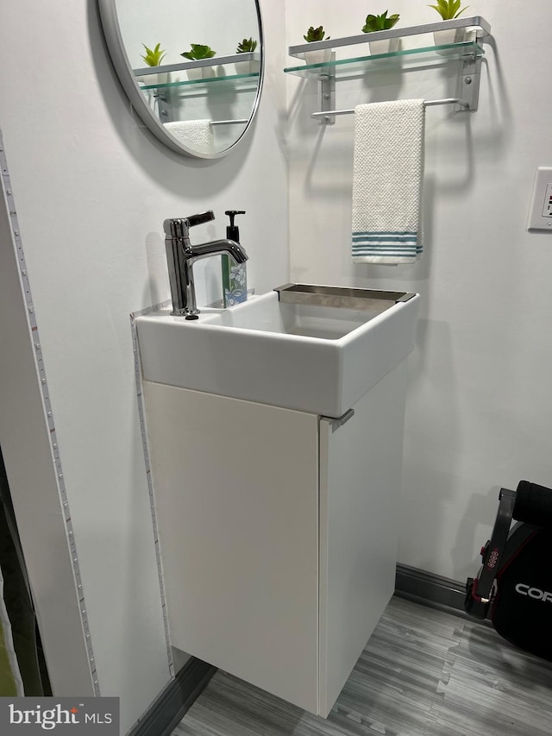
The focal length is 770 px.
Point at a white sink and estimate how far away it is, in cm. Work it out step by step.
Pixel: (284, 347)
Edge pixels: (141, 357), (413, 336)
Size in pixels = sqrt((413 - 141)^2 + (357 - 336)^2) = 273 px
Actual size: about 51.5 cm
Depth = focal length * actual size / size in pixels = 770 * 51.5 / 273 = 145.3 cm
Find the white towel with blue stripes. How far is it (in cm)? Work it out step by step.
Pixel: (388, 182)
Edge pixels: (385, 261), (392, 101)
Size in pixels = sqrt((392 - 385)^2 + (261 - 101)^2) = 160 px
Actual size: about 35.4 cm
Depth = focal length * actual size / size in pixels = 770 * 35.4 / 160 = 170.4 cm
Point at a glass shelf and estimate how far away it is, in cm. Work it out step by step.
Pixel: (389, 60)
Edge pixels: (284, 71), (482, 48)
Size in pixels = sqrt((482 - 284)^2 + (71 - 48)^2) = 199 px
Actual size: about 43.8 cm
Depth = focal length * actual size / size in pixels = 770 * 43.8 / 199 = 169.5 cm
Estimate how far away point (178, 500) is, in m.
1.573
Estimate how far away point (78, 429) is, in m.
1.382
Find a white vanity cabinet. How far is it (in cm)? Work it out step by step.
Pixel: (278, 531)
Edge pixels: (262, 405), (298, 705)
Size in pixels = sqrt((298 - 262)^2 + (705 - 405)^2) = 302 px
Actual size: about 60.8 cm
Depth = focal length * actual size / size in pixels = 770 * 60.8 / 302 = 155.0 cm
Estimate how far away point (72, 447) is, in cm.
137.7
